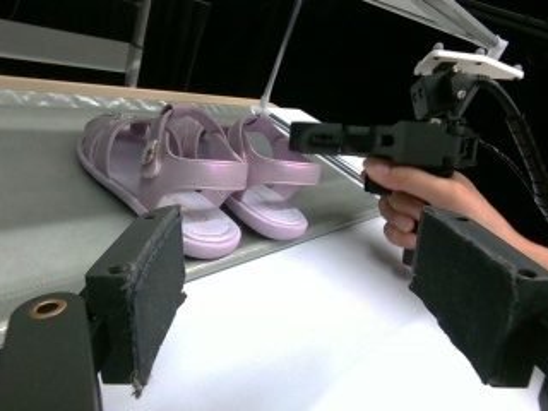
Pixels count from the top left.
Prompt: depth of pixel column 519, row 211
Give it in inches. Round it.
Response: 45 in or so.

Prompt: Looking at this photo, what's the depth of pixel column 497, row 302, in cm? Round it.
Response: 7 cm or so.

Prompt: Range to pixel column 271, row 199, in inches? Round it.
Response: Estimated at 12 in.

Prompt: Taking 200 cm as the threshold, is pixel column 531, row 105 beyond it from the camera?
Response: no

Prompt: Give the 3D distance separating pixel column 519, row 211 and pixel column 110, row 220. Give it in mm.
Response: Looks like 1252 mm.

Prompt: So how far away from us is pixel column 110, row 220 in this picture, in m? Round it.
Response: It's 0.24 m away.

